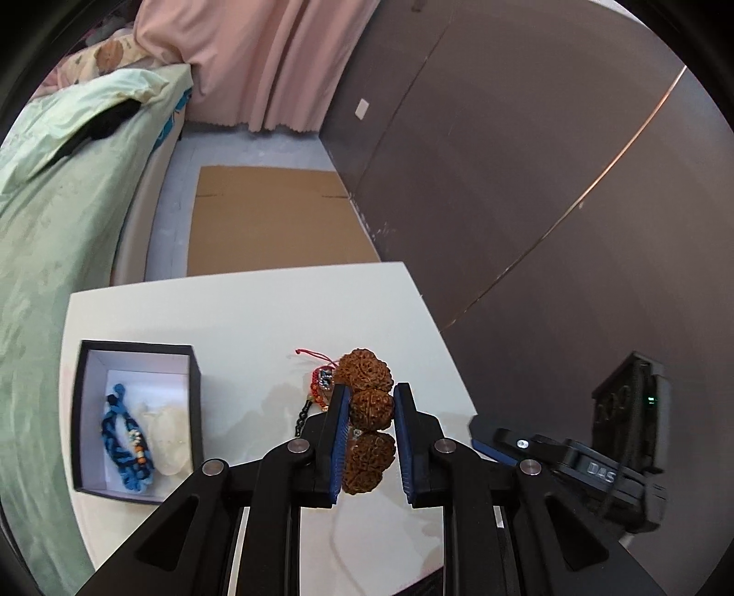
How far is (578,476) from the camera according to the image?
3.92 inches

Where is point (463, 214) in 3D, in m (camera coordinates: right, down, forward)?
(0.255, -0.283, 0.700)

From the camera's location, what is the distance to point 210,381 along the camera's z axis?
0.721 ft

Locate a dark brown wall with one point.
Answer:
[504,183]

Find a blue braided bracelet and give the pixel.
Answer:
(123, 440)

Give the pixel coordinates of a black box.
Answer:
(87, 412)

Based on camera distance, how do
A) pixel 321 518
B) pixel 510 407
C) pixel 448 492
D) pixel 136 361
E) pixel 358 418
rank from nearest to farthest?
pixel 448 492 < pixel 358 418 < pixel 136 361 < pixel 321 518 < pixel 510 407

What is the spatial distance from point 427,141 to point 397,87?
341 millimetres

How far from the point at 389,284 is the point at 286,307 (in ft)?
0.454

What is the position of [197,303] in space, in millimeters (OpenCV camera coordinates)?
(-175, -15, 249)

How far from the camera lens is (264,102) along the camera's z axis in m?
1.050

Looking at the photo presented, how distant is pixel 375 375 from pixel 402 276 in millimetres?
268

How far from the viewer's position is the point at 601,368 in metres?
0.420

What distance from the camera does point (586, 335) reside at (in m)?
0.452

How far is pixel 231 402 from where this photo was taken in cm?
21.8

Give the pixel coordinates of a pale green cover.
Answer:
[46,274]

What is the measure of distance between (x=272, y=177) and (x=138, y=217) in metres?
0.746

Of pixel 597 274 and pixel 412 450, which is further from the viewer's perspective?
pixel 597 274

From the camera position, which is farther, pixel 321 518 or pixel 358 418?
pixel 321 518

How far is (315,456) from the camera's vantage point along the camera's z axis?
76mm

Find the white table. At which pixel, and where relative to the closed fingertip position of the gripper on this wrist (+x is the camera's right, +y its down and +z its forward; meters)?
[257, 321], offset (-0.111, -0.032, 0.138)

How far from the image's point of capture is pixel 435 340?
340mm
